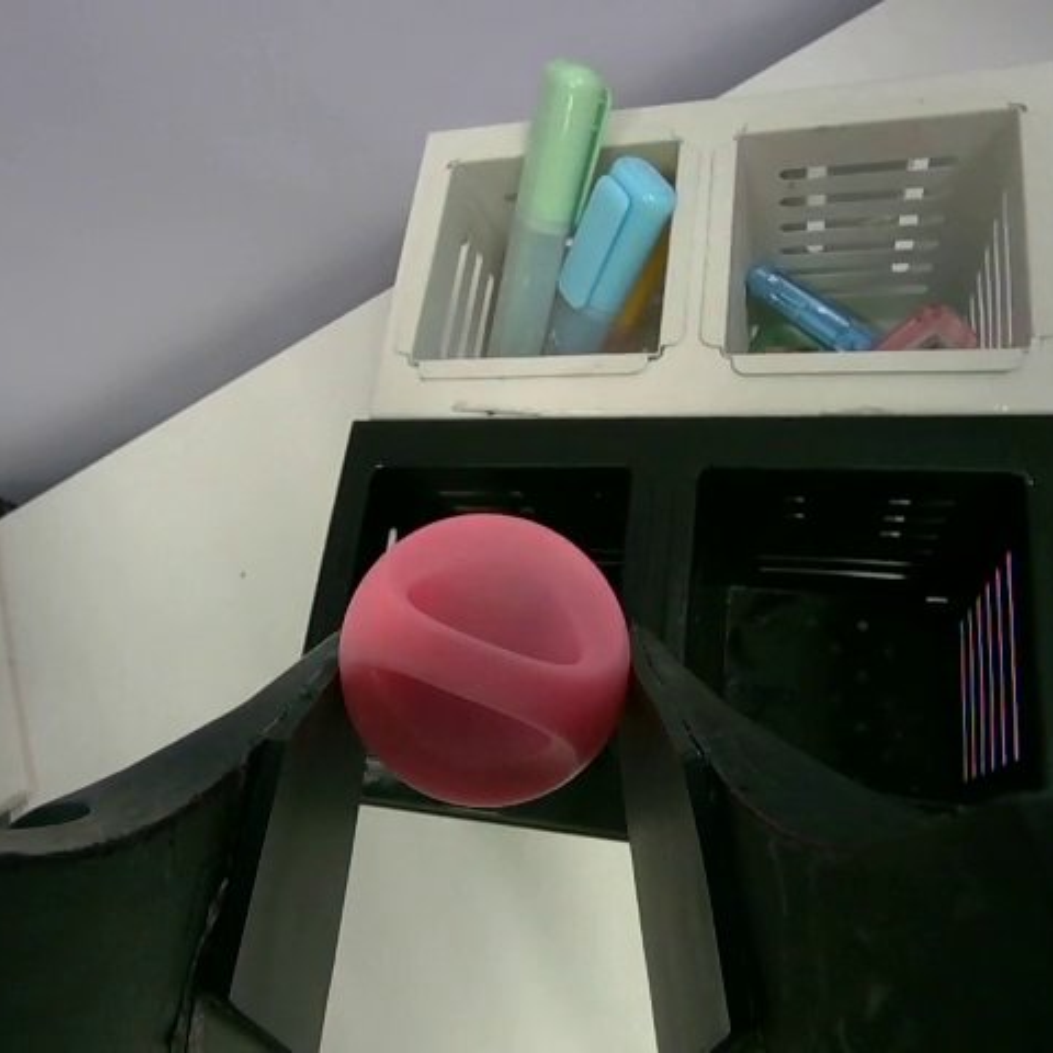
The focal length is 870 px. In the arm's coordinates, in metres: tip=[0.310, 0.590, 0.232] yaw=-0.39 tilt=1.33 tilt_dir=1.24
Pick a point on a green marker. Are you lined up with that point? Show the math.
Green marker: at (551, 198)
Going straight down, the gripper lands at: (493, 644)
Gap right in the picture ≈ 0.002 m
Gap up in the picture ≈ 0.153 m
Picture right, in the arm's axes = (cos(yaw), sin(yaw)) = (cos(-0.39), sin(-0.39)) = (0.925, -0.380)
Picture up, in the arm's axes = (-sin(yaw), cos(yaw)) = (0.380, 0.925)
Move = gap right × picture right + gap up × picture up = 0.002 × (0.925, -0.380) + 0.153 × (0.380, 0.925) = (0.060, 0.141) m
Target = tip + move = (0.310, 0.590) + (0.060, 0.141) = (0.370, 0.731) m
Distance to move = √(0.060² + 0.141²) = 0.153 m
Lined up (within 0.02 m)? 0.153 ≥ 0.02, so no
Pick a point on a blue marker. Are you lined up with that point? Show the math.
Blue marker: at (610, 231)
Going straight down, the gripper lands at: (493, 644)
Gap right in the picture ≈ 0.018 m
Gap up in the picture ≈ 0.140 m
Picture right, in the arm's axes = (cos(yaw), sin(yaw)) = (cos(-0.39), sin(-0.39)) = (0.925, -0.380)
Picture up, in the arm's axes = (-sin(yaw), cos(yaw)) = (0.380, 0.925)
Move = gap right × picture right + gap up × picture up = 0.018 × (0.925, -0.380) + 0.140 × (0.380, 0.925) = (0.070, 0.123) m
Target = tip + move = (0.310, 0.590) + (0.070, 0.123) = (0.380, 0.713) m
Distance to move = √(0.070² + 0.123²) = 0.142 m
Lined up (within 0.02 m)? 0.142 ≥ 0.02, so no
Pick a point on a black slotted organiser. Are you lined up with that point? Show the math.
Black slotted organiser: at (850, 442)
Going straight down, the gripper lands at: (493, 644)
Gap right in the picture ≈ 0.071 m
Gap up in the picture ≈ 0.063 m
Picture right, in the arm's axes = (cos(yaw), sin(yaw)) = (cos(-0.39), sin(-0.39)) = (0.925, -0.380)
Picture up, in the arm's axes = (-sin(yaw), cos(yaw)) = (0.380, 0.925)
Move = gap right × picture right + gap up × picture up = 0.071 × (0.925, -0.380) + 0.063 × (0.380, 0.925) = (0.090, 0.031) m
Target = tip + move = (0.310, 0.590) + (0.090, 0.031) = (0.400, 0.621) m
Distance to move = √(0.090² + 0.031²) = 0.095 m
Lined up (within 0.02 m)? 0.095 ≥ 0.02, so no
